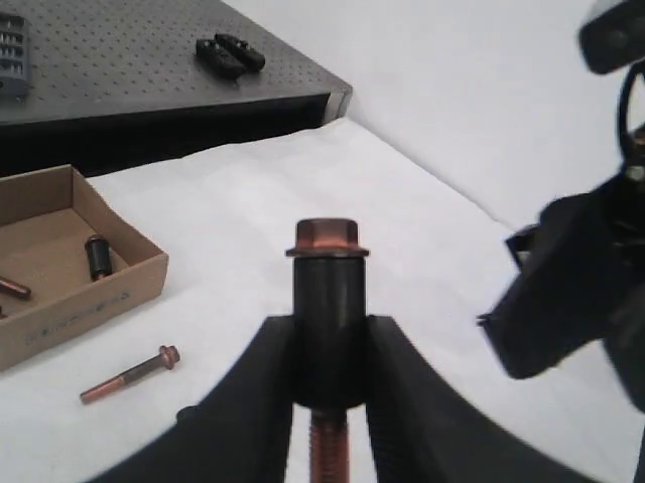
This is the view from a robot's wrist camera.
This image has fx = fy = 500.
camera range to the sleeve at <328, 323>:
11 centimeters.
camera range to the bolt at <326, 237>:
12 centimeters.
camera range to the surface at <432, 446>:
7 centimeters.
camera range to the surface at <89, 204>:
49 centimeters.
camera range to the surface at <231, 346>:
45 centimeters.
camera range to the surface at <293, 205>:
66 centimeters.
